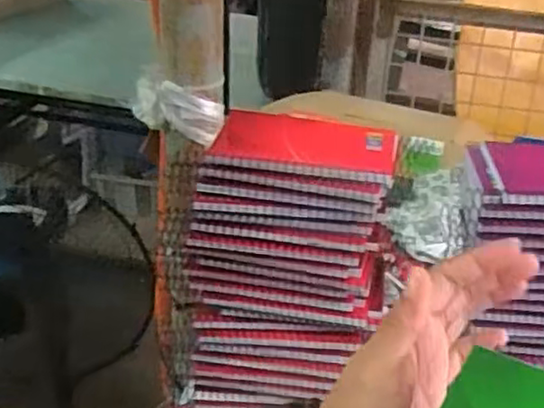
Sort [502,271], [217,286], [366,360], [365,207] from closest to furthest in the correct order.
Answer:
[366,360] → [502,271] → [365,207] → [217,286]

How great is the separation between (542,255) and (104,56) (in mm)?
1488

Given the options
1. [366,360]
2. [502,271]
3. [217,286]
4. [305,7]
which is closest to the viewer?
[366,360]

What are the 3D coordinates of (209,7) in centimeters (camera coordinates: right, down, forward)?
(-5.5, -17.5, 59.5)

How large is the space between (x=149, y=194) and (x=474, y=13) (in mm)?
1281

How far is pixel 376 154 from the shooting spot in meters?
0.478

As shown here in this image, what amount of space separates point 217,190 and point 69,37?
4.981ft

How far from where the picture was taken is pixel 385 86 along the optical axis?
4.144ft

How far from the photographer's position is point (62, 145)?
7.089 ft

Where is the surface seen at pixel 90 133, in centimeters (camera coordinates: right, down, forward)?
(-55.5, -21.8, 211.9)

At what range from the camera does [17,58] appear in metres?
1.764

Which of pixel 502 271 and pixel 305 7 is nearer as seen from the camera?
pixel 502 271

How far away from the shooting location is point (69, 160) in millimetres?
2166

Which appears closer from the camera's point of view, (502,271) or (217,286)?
(502,271)

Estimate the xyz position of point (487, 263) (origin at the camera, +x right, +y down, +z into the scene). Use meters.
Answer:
(0.112, 0.031, 0.331)

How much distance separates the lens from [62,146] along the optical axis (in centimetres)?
216.3

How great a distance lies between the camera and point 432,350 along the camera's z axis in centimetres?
33.0

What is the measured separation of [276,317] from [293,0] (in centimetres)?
115.3

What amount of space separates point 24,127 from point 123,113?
0.617 metres

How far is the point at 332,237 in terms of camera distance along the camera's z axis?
1.567ft

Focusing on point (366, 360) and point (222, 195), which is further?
point (222, 195)

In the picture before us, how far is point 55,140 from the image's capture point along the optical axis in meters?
2.150

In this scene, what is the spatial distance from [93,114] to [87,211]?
0.513 metres
